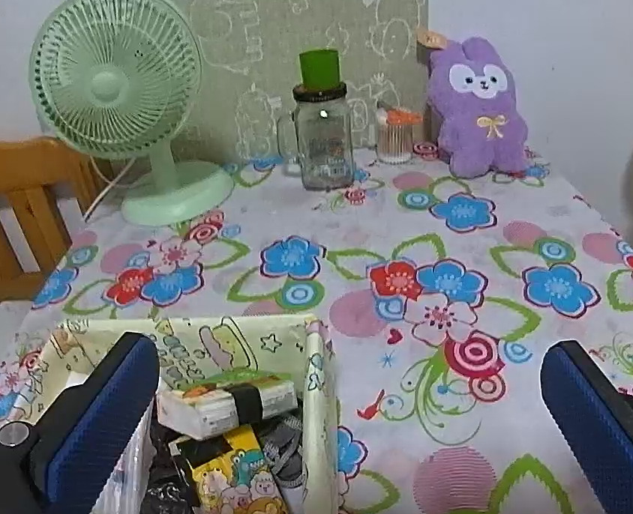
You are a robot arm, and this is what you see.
How far does the jar @ [324, 143] lie from the point of view of this shot (centimetres)? Reply in plain English. Answer: Depth: 59.9 centimeters.
Need the closer of the surface at [286, 306] and the surface at [106, 416] to the camera. Reply in plain English. Answer: The surface at [106, 416] is nearer the lens.
Please compute the straight-line distance between the surface at [241, 327] and the jar @ [324, 143]. Report lengths in centimetres. Reply in plain English. Answer: Around 36.6 centimeters.
